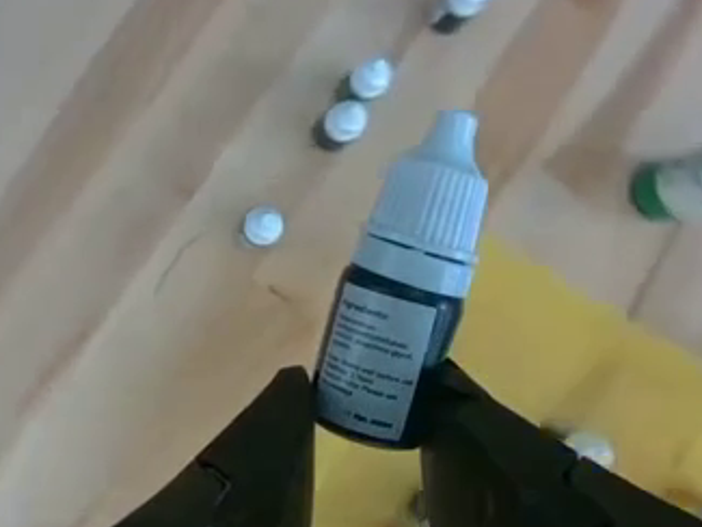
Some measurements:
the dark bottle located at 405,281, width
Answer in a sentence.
That'd be about 1.7 centimetres.
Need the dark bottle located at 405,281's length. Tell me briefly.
Roughly 5.0 centimetres.
